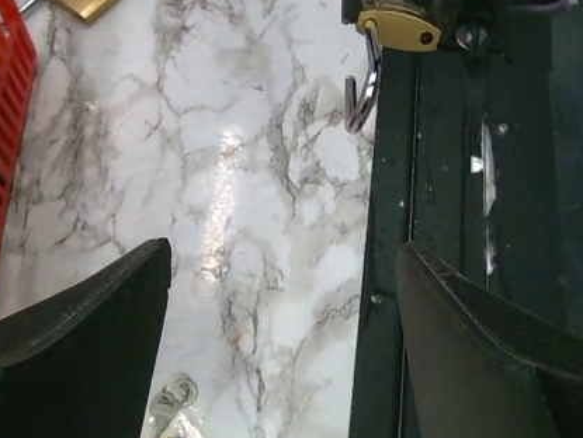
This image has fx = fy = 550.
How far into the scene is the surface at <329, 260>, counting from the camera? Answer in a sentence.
The estimated depth of the surface at <329, 260> from the camera is 44.4 centimeters.

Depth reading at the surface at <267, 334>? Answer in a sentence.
From the lens, the surface at <267, 334> is about 42.5 centimeters away.

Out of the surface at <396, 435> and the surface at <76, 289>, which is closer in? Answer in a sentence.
Of the surface at <396, 435> and the surface at <76, 289>, the camera is closer to the surface at <76, 289>.

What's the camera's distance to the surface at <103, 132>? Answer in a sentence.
In this image, the depth of the surface at <103, 132> is roughly 47.6 centimeters.

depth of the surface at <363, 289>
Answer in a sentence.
Along the camera's viewing axis, the surface at <363, 289> is 43.8 centimeters out.

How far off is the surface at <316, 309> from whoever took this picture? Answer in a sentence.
The surface at <316, 309> appears at a camera distance of 43.1 centimeters.

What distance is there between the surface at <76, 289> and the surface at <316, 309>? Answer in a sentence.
The straight-line distance between the surface at <76, 289> and the surface at <316, 309> is 33.1 centimeters.

